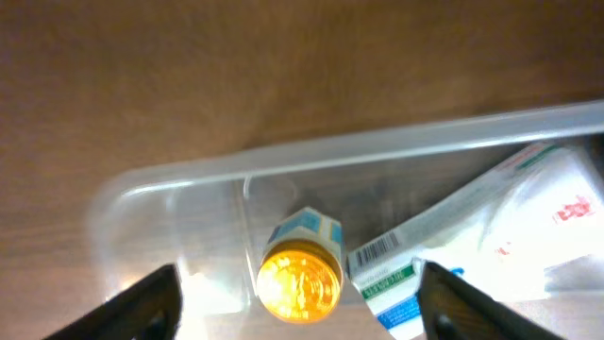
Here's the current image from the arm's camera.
How far forward must the end effector still travel before its fingertips draw even with the container located at (x=192, y=213)?
A: 3.8 in B: 6.6 in
A
Determine whether the gripper is lined up with the container located at (x=192, y=213) to a tolerance of 1.5 in.
A: Yes B: No
B
